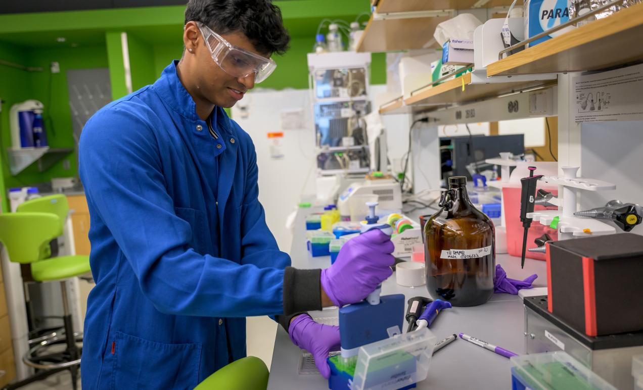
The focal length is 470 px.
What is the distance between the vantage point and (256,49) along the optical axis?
1214 mm

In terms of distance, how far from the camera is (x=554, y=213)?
1.26 meters

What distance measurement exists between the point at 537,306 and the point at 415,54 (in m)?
2.31

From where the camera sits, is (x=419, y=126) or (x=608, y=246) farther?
(x=419, y=126)

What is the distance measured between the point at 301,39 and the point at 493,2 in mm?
4222

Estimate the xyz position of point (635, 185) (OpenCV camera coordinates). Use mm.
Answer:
(872, -26, 1294)

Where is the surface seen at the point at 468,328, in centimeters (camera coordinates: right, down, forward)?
(35, 32, 112)

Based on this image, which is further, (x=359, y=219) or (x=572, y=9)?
(x=359, y=219)

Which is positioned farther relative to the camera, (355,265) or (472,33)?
(472,33)

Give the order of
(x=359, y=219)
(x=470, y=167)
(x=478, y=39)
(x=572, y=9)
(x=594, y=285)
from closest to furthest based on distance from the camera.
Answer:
1. (x=594, y=285)
2. (x=572, y=9)
3. (x=478, y=39)
4. (x=359, y=219)
5. (x=470, y=167)

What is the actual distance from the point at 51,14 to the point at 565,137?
5598 mm

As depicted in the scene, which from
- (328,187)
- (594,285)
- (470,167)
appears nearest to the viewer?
(594,285)

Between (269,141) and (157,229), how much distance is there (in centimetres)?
434

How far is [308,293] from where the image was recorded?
922mm

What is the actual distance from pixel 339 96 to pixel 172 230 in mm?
3788

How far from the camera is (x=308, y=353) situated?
1.07m

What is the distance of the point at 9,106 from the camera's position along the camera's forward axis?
18.3 ft

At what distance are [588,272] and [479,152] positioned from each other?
2553 millimetres

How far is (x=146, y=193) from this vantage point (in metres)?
0.99

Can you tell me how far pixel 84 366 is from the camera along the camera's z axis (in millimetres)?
1206

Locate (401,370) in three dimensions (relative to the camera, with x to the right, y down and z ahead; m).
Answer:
(0.14, 0.32, 0.84)

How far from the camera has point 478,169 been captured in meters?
3.04

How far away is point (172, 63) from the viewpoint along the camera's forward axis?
129cm
